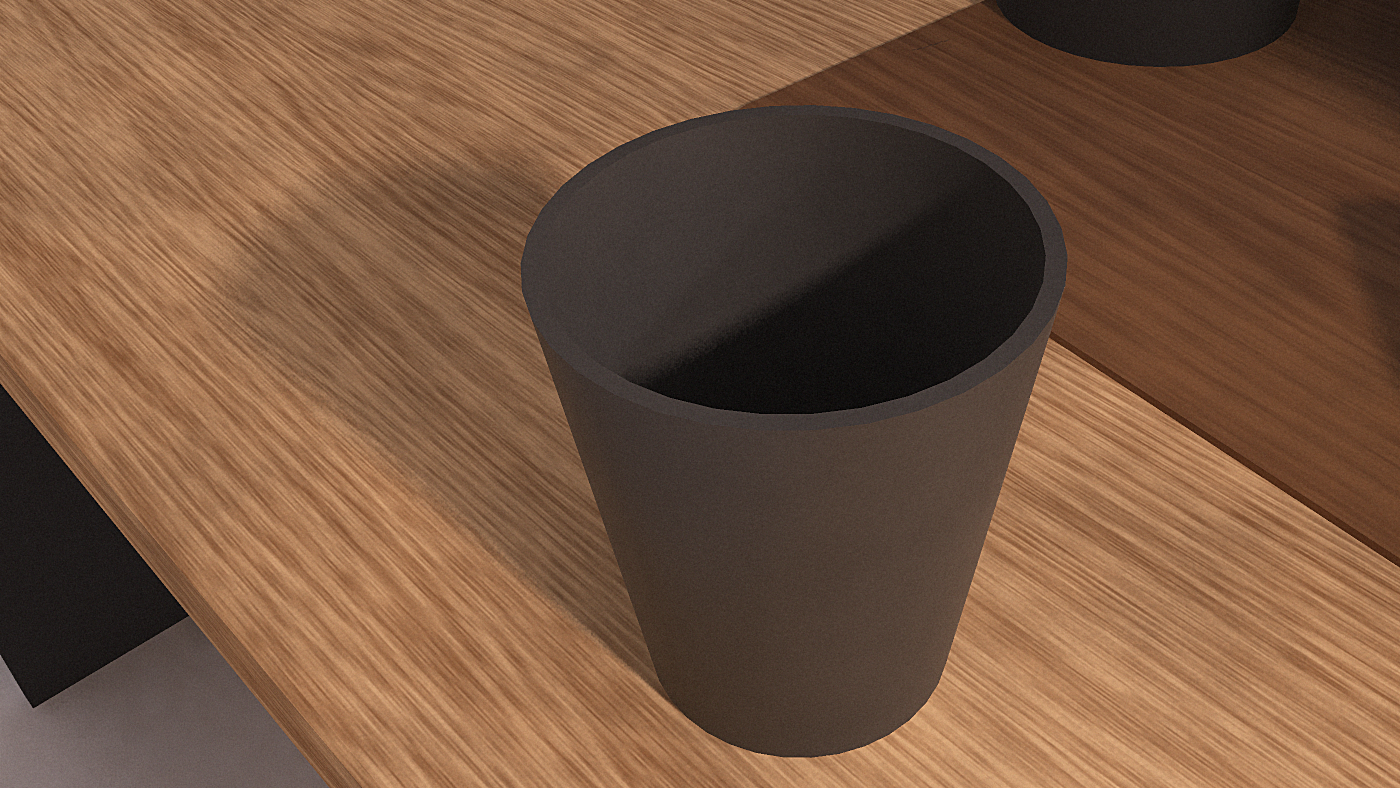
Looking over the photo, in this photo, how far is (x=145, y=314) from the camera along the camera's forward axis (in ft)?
1.154

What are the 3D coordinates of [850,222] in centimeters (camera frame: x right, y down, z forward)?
(2.5, -2.9, 24.6)

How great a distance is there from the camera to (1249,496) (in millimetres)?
287

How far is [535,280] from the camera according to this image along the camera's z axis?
0.681 feet

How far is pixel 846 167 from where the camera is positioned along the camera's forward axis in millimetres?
240

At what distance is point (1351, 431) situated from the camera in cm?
29.6

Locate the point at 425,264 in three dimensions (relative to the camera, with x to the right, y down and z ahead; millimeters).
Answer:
(-68, -32, 360)

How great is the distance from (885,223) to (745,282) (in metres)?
0.027

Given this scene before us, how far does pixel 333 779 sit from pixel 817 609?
0.362 ft

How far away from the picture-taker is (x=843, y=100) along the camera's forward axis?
0.403m

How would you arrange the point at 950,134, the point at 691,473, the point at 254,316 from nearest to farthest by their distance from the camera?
the point at 691,473
the point at 950,134
the point at 254,316

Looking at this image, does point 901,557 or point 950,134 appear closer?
point 901,557

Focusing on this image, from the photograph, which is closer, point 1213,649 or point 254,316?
point 1213,649

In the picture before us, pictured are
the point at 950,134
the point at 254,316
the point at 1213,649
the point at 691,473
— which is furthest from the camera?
the point at 254,316

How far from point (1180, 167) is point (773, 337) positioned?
0.527 feet

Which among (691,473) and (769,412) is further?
(769,412)

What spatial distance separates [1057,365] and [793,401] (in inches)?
3.14

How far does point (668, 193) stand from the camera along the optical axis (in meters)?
0.239

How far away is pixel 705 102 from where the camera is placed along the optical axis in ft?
1.347

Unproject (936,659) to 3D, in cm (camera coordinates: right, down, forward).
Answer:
(3.9, 4.4, 24.3)

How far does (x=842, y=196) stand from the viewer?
9.59 inches

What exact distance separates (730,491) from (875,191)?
7.1cm

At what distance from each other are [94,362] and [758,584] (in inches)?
7.91
